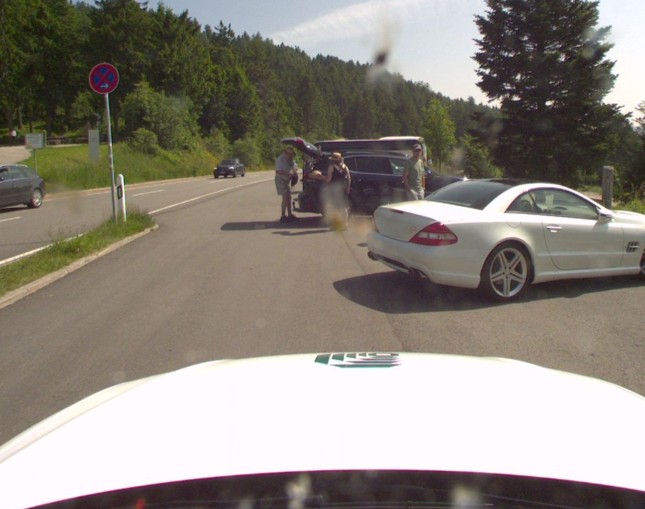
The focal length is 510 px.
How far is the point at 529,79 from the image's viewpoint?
1807 cm

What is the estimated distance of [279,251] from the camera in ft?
27.8

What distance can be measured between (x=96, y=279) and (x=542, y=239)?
18.0 ft

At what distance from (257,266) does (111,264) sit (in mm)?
2127

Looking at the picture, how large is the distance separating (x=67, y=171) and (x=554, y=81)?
2638cm

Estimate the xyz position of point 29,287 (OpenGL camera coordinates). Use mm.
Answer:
(-3358, -332, -6328)

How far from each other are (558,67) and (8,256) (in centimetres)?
1722

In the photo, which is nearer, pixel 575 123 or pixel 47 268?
pixel 47 268

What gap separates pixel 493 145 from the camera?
65.3 feet

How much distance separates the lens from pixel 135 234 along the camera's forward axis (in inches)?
398

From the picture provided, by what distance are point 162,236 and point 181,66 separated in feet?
177

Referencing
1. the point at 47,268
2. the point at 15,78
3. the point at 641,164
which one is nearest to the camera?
the point at 47,268

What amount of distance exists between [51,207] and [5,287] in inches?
506

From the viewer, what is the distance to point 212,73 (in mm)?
75442

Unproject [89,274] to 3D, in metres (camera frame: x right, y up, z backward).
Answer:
(-3.02, -0.22, -7.10)

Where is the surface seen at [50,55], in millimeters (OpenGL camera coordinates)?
(-32890, 23744, -60919)

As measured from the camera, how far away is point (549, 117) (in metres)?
17.5

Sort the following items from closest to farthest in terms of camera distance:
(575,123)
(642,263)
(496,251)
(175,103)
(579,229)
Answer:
(496,251), (579,229), (642,263), (575,123), (175,103)

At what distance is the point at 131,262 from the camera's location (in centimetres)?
785

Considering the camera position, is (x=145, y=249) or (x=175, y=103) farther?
(x=175, y=103)

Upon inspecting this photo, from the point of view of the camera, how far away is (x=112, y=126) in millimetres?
71061

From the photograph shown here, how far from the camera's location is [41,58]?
59482mm

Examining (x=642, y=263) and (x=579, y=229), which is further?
(x=642, y=263)
